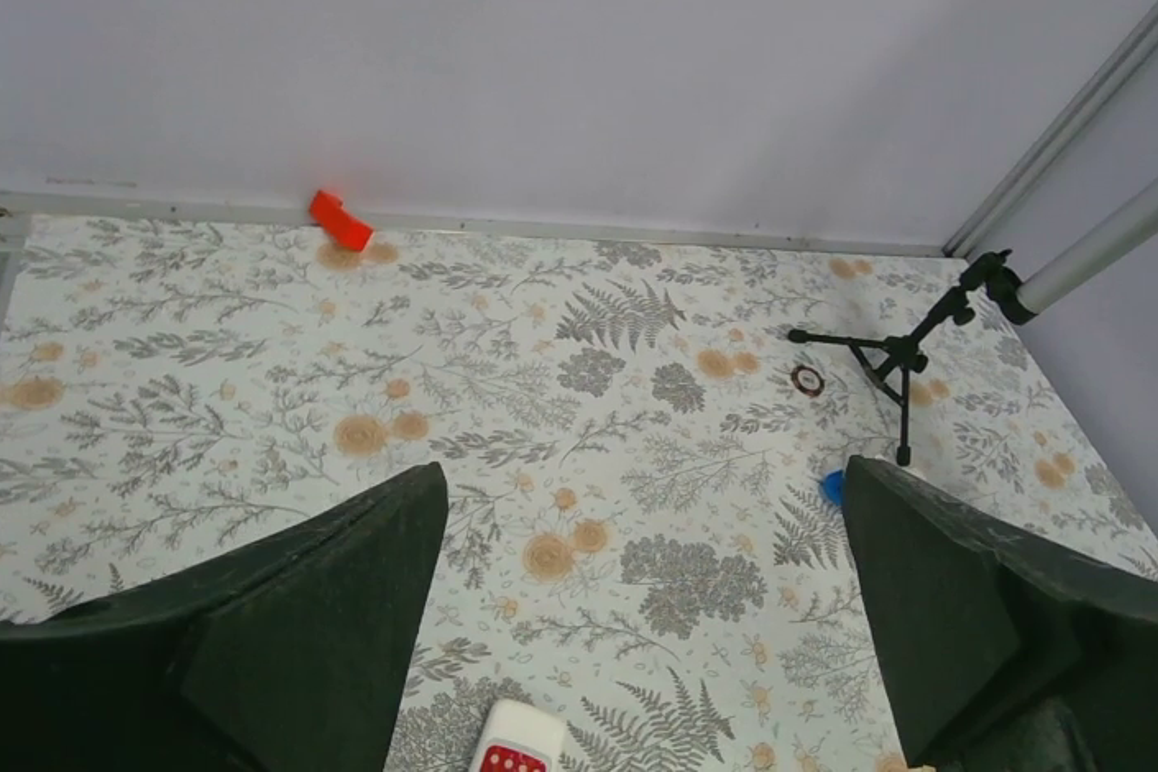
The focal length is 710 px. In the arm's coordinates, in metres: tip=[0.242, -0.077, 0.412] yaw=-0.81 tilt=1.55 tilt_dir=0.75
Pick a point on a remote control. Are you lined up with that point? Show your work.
Remote control: pixel (523, 731)
Where the gripper would land if lowered vertically: below the picture
Offset right in the picture ≈ 0.045 m
Offset up in the picture ≈ 0.034 m
Picture right, in the arm's axes = (cos(yaw), sin(yaw)) = (cos(-0.81), sin(-0.81)) = (0.689, -0.724)
Picture up, in the arm's axes = (-sin(yaw), cos(yaw)) = (0.724, 0.689)
Move = offset right * picture right + offset up * picture up = 0.045 * (0.689, -0.724) + 0.034 * (0.724, 0.689) = (0.056, -0.009) m
New position = tip + move = (0.242, -0.077) + (0.056, -0.009) = (0.298, -0.086) m
Distance to move = sqrt(0.056^2 + (-0.009)^2) = 0.057 m
Lined up (within 0.02 m)? 0.057 >= 0.02, so no
